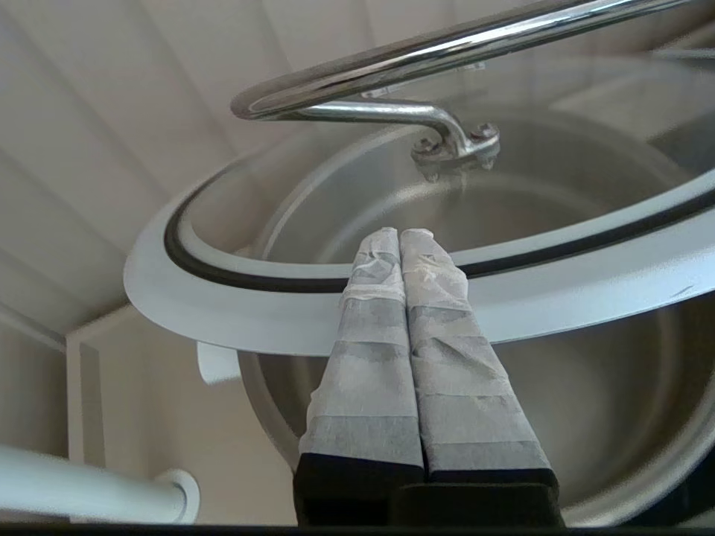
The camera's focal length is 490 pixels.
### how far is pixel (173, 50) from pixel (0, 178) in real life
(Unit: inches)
7.3 in.

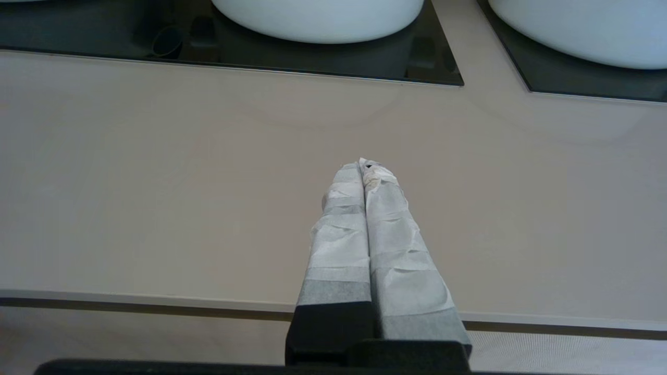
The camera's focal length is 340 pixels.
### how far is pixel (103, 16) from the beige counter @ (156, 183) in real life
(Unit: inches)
12.2 in.

